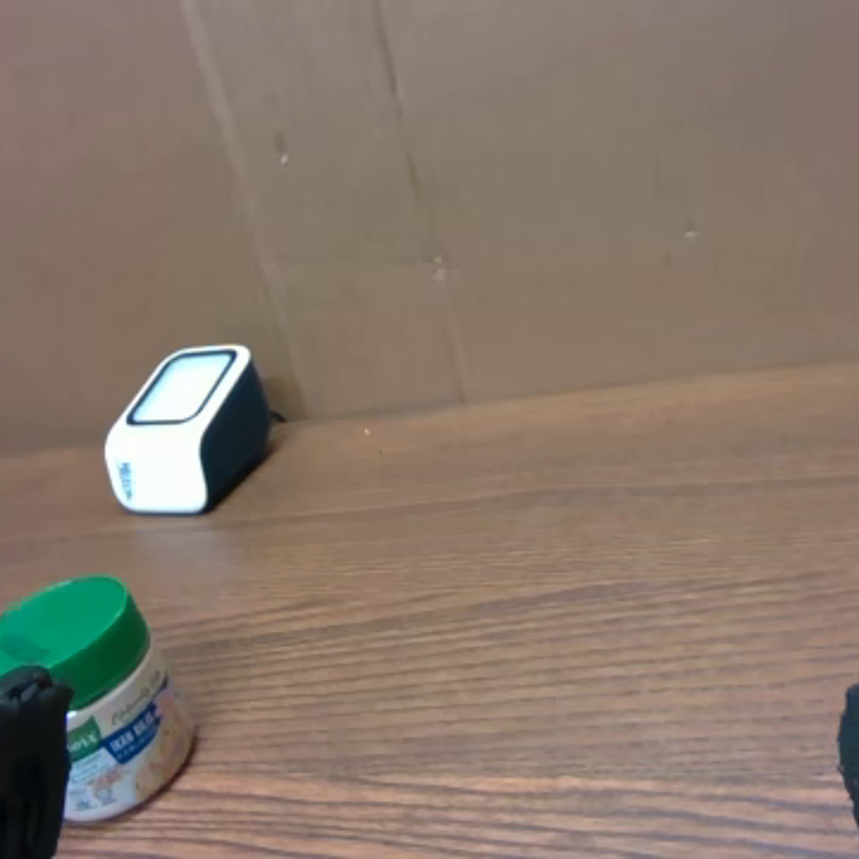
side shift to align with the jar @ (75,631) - left 16cm
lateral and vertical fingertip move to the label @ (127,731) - left 14cm, down 18cm
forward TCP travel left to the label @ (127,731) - 16cm
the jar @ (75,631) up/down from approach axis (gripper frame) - down 13cm
